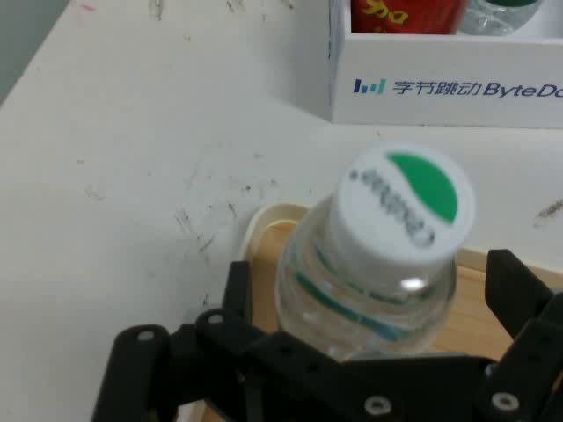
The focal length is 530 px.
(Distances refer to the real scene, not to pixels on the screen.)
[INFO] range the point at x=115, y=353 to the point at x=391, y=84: 236 millimetres
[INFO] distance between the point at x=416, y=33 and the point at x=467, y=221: 186 millimetres
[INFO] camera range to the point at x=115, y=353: 122 millimetres
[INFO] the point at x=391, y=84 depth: 307 millimetres
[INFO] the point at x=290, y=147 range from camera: 339 millimetres
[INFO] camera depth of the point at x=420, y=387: 110 millimetres
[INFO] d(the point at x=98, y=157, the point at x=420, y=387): 276 millimetres
